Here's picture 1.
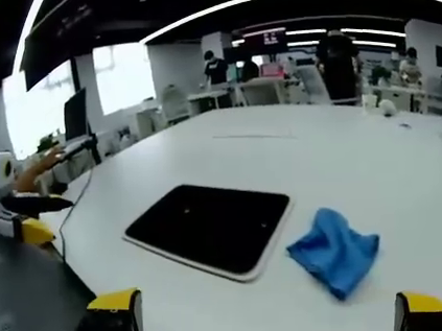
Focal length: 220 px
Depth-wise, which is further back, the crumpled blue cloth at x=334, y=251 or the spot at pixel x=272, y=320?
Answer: crumpled blue cloth at x=334, y=251
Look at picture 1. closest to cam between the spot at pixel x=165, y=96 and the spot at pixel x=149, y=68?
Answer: spot at pixel x=165, y=96
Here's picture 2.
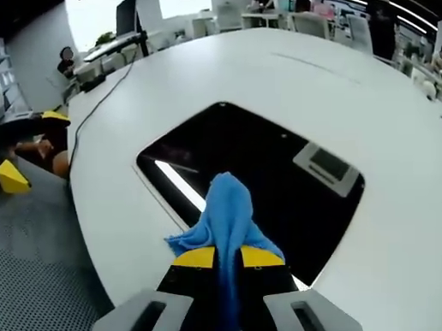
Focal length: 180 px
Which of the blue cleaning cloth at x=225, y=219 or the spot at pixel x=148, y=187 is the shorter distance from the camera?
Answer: blue cleaning cloth at x=225, y=219
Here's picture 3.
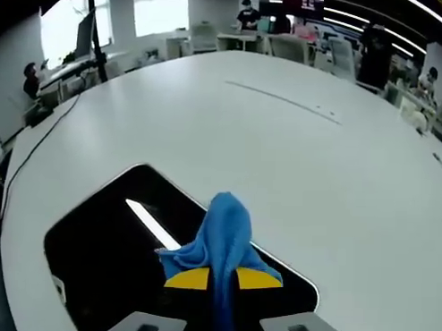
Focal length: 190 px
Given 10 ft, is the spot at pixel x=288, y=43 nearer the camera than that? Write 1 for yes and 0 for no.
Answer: 1
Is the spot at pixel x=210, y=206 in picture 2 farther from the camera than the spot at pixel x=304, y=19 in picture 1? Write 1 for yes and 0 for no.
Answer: 0
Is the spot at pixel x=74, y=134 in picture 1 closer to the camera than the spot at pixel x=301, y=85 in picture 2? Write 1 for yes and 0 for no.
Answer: 0
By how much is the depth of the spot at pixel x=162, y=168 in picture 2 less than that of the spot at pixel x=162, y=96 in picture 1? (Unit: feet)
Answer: 11.0
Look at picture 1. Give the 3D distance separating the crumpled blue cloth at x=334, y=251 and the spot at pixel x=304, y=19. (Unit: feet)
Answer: 20.1
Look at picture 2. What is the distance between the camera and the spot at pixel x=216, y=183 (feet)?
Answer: 0.4
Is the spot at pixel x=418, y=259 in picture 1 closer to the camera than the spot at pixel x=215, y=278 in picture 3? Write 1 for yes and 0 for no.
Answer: 0
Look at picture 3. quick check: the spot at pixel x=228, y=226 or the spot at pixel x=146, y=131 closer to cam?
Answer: spot at pixel x=228, y=226
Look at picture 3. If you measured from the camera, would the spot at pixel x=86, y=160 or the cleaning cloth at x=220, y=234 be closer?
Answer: cleaning cloth at x=220, y=234
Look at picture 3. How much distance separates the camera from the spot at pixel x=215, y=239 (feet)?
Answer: 0.4
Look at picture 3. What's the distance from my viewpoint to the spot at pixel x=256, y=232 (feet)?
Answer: 0.5
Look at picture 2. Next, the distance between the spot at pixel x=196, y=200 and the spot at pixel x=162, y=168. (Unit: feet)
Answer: 0.2
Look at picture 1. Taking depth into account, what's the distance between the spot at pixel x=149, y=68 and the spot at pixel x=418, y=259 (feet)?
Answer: 20.4
